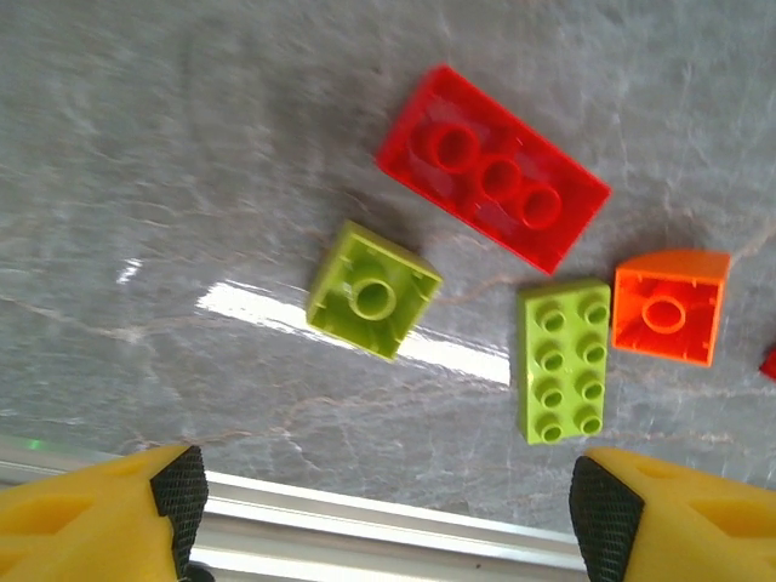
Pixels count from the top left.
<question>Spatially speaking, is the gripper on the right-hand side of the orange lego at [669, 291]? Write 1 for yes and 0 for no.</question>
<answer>0</answer>
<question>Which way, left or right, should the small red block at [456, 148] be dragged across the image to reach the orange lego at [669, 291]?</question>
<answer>right</answer>
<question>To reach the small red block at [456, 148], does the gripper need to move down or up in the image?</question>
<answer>up</answer>
